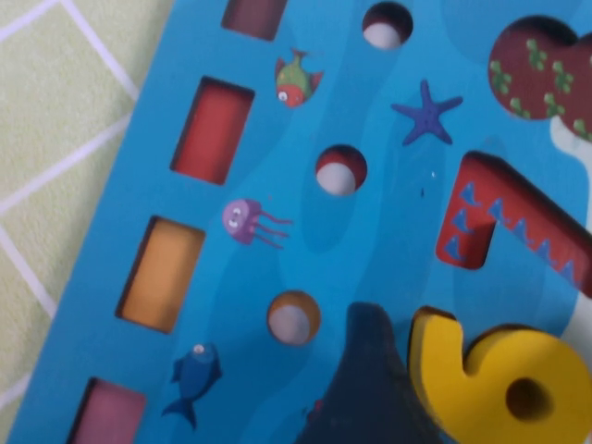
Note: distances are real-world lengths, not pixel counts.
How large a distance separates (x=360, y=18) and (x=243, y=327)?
3.23 inches

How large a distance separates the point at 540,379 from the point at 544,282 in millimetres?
22

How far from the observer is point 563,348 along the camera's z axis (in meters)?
0.121

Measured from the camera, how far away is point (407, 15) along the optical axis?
0.143 meters

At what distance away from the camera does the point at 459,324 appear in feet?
0.403

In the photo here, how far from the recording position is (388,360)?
0.086m

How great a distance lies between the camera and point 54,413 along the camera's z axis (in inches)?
5.05

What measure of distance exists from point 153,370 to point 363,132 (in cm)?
7.4

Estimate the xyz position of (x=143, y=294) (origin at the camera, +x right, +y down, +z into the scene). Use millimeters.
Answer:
(-37, 16, 134)

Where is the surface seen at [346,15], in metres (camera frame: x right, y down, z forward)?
(0.012, -0.054, 0.143)

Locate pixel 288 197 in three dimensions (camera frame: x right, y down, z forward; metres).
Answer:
(-0.002, -0.007, 0.134)

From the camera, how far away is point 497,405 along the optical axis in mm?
119

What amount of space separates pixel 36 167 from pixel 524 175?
125 mm

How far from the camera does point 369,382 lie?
7.8 cm

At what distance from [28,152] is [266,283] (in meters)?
0.077

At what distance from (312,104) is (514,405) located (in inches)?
3.28

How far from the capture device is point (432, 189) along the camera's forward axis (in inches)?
5.26

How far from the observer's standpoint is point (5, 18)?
0.162 metres
